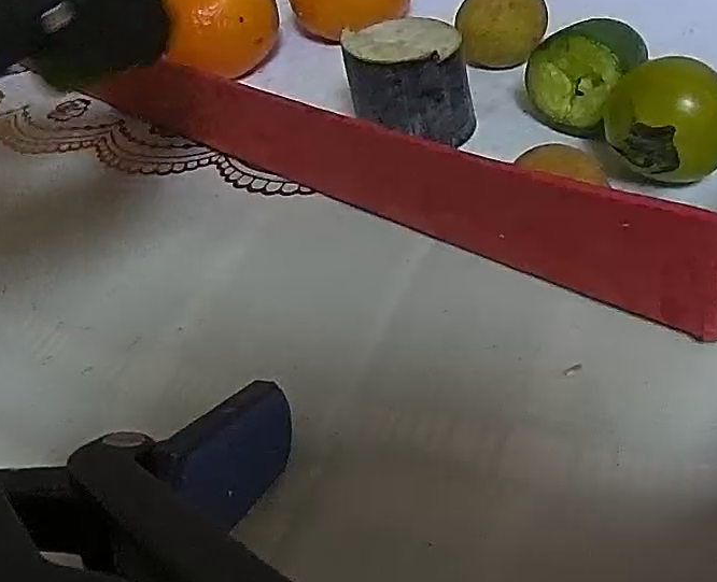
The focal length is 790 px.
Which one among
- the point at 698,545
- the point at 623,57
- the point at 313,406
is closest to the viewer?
the point at 698,545

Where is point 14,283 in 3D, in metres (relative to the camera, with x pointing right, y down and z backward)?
(-0.099, 0.000, -0.216)

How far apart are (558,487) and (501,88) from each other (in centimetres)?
14.3

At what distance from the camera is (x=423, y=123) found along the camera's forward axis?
0.711ft

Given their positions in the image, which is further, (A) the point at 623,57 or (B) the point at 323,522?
(A) the point at 623,57

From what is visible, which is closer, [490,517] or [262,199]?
[490,517]

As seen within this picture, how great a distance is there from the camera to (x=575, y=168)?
7.08 inches

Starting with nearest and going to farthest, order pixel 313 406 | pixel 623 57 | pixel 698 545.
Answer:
pixel 698 545 → pixel 313 406 → pixel 623 57

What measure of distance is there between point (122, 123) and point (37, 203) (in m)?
0.05

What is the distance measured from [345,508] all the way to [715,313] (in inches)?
3.33

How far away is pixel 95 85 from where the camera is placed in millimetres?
279

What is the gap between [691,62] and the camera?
0.18m

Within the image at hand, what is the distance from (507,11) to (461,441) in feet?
0.48

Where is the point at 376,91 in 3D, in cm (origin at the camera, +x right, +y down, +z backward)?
(0.4, -5.2, -21.1)

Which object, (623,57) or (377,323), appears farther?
(623,57)

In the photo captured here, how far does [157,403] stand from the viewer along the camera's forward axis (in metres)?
0.18

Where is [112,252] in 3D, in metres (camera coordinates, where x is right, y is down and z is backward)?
(-0.069, -0.009, -0.220)

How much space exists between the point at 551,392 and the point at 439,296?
0.126ft

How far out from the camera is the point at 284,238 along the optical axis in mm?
212

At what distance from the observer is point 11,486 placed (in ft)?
0.29

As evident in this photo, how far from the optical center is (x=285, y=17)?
0.31 m

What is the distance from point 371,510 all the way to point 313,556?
1.5cm

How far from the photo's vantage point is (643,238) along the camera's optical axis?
0.500ft
